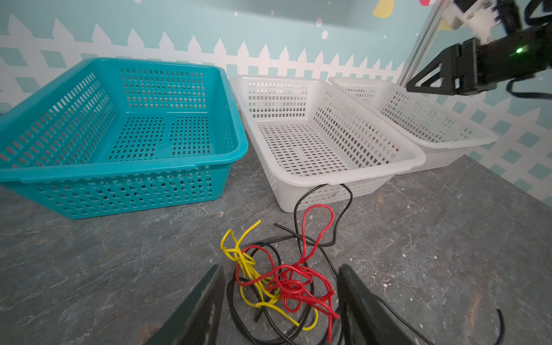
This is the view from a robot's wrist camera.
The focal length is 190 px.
The straight-line distance between the gripper tips and the teal basket seen at (x=127, y=138) is 428 mm.
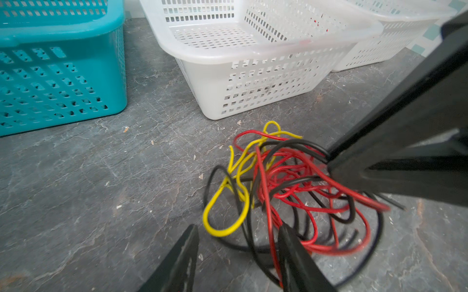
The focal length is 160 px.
The straight-line distance between the gripper tips and the teal basket seen at (x=62, y=63) is 186 mm.
